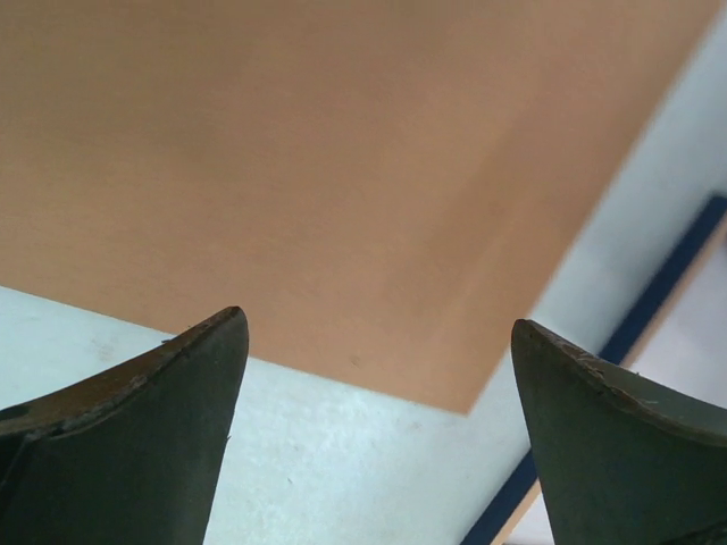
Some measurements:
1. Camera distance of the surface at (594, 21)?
The depth is 23.2 cm.
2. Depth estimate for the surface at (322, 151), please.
The surface at (322, 151) sits about 19.9 cm away.
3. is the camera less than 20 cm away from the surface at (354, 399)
no
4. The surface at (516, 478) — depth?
Depth: 36.1 cm.
